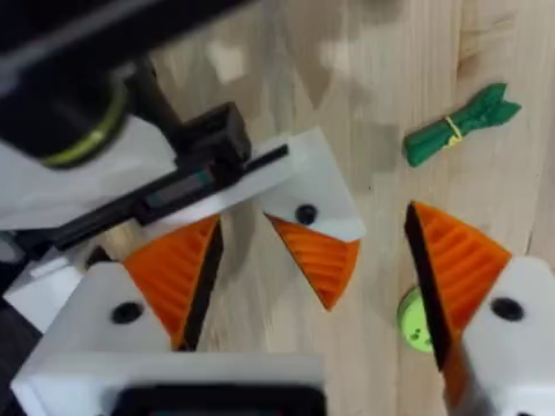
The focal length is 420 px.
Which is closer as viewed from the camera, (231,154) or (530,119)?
(231,154)

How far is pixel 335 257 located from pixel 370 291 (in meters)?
0.242

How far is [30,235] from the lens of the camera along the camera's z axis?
0.595ft

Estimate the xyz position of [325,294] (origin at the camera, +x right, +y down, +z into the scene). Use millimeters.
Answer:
(26, 47, 231)

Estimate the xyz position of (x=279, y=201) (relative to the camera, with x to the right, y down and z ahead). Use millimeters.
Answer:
(1, -3, 195)

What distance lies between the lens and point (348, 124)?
1.194 feet

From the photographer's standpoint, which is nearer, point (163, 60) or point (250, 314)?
point (163, 60)

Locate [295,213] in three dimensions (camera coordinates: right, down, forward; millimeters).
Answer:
(9, 2, 198)

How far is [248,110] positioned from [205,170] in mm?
197

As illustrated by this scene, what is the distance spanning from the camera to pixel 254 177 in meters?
0.175

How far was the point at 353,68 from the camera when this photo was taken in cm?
34.4

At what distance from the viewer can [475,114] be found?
1.129 ft

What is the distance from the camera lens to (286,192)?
0.193 m

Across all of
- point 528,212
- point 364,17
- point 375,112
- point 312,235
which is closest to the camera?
point 312,235

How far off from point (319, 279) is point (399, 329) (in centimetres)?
28.2

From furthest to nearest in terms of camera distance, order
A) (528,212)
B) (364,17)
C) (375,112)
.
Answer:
(528,212), (375,112), (364,17)

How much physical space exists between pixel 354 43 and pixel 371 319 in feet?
0.937

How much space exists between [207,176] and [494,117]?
27.1 cm

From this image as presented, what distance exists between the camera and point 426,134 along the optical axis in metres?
0.354

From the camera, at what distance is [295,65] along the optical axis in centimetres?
34.2

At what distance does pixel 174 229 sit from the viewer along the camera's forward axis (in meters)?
0.179

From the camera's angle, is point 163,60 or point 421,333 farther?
point 421,333

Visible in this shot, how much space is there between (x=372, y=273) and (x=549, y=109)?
22.4cm
